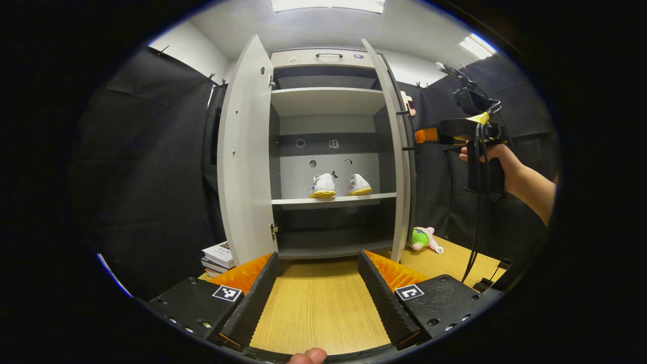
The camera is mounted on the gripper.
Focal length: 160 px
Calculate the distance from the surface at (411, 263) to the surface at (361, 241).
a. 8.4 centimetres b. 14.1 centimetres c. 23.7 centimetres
c. 23.7 centimetres
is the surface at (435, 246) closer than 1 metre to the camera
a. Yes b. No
a. Yes
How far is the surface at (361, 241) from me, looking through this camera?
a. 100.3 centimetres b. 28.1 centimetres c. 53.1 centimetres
c. 53.1 centimetres
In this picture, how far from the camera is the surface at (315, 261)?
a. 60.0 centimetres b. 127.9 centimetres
a. 60.0 centimetres
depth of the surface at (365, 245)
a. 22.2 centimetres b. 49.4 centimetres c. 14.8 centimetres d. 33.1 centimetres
b. 49.4 centimetres
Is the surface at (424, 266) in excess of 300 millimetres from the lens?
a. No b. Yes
b. Yes
